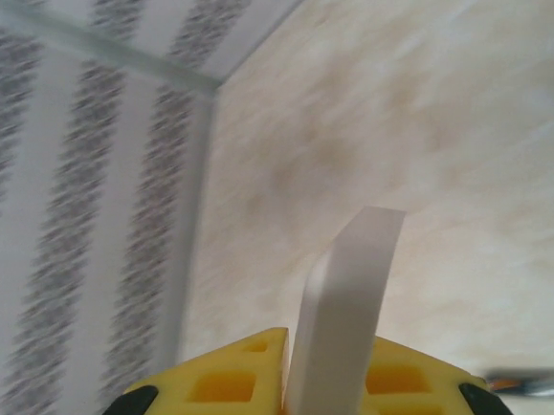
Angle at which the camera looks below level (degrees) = 28
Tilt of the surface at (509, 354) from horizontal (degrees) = 0
